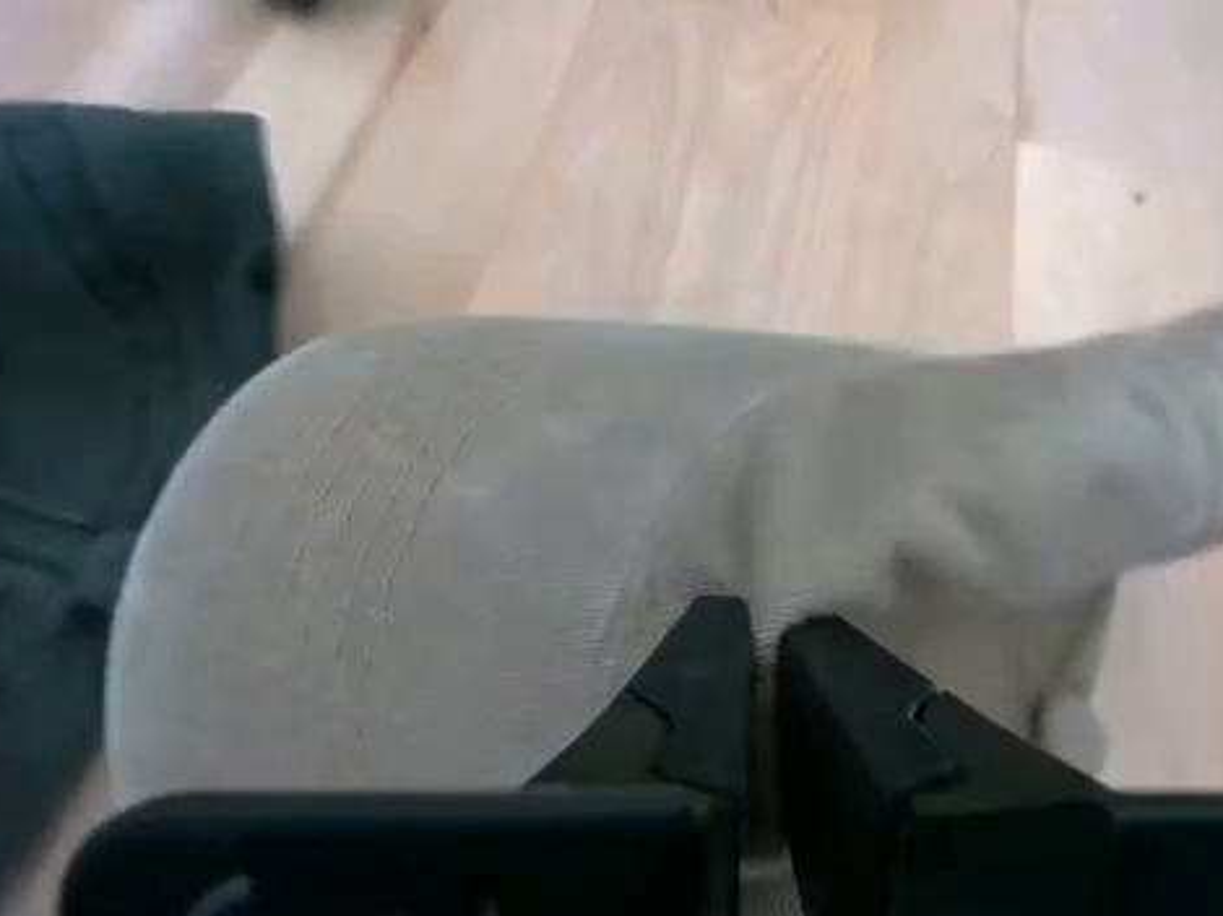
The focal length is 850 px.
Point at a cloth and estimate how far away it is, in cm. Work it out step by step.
Pixel: (55, 238)
Edges: (55, 107), (55, 805)
Apparent span = 805 - 107 = 698 px
Physical span ~ 13.4 cm
Distance = focal length * physical span / apparent span = 850 * 13.4 / 698 = 16.3 cm
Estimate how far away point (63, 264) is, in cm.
17.5
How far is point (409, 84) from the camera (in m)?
0.256
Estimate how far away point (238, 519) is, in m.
0.132
